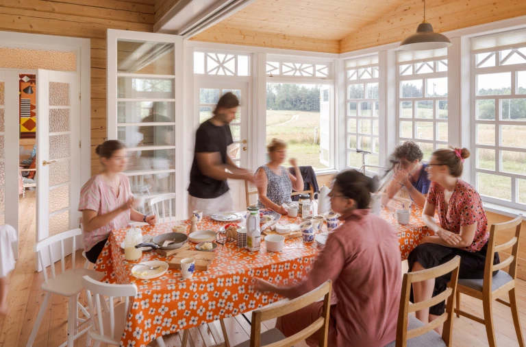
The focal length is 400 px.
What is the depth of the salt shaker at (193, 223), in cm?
248.2
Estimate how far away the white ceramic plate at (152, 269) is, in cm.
187.2
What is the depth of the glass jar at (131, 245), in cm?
211.9
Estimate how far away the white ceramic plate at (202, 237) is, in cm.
235.0
